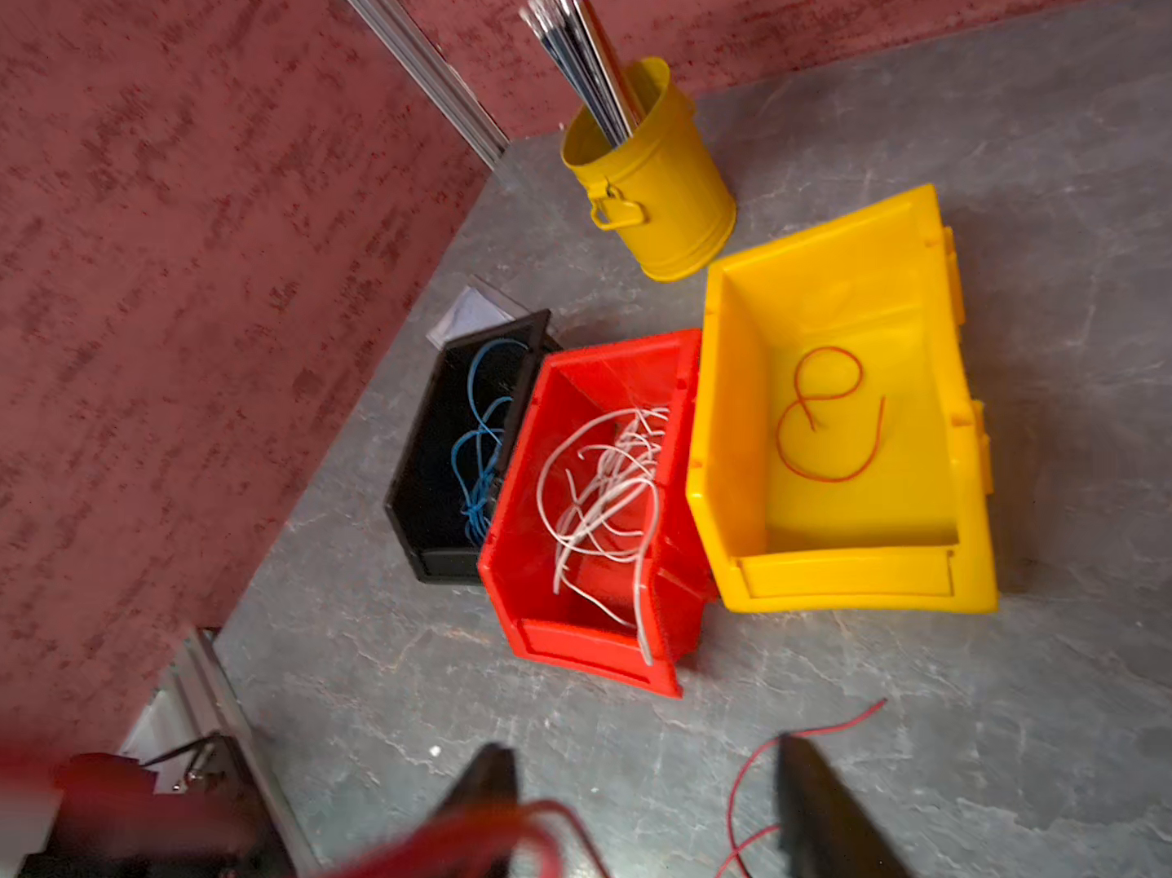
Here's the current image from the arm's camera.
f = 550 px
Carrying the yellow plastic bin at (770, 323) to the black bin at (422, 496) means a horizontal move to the left in the frame.
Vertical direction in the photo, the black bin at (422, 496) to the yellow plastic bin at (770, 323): up.
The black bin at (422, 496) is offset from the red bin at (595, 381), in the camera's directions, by 139 mm to the left, 77 mm down and 55 mm forward.
